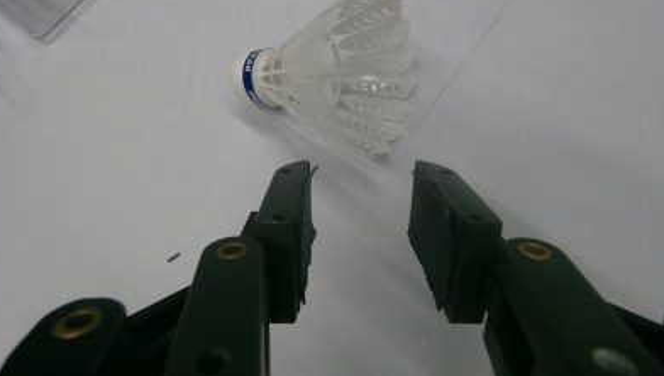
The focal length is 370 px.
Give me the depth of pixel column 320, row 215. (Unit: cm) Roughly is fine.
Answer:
16 centimetres
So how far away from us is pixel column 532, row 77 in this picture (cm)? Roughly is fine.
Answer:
16 centimetres
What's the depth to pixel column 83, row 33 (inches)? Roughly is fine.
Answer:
9 inches
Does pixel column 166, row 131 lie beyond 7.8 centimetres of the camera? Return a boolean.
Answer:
True
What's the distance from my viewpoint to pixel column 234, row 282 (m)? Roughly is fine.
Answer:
0.06 metres
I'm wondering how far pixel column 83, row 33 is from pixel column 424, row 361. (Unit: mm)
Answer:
273 millimetres
